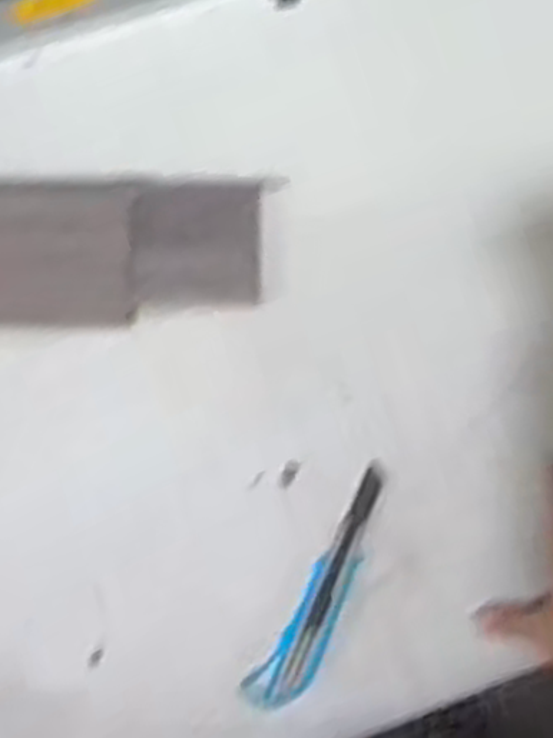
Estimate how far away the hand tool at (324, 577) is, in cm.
81.1
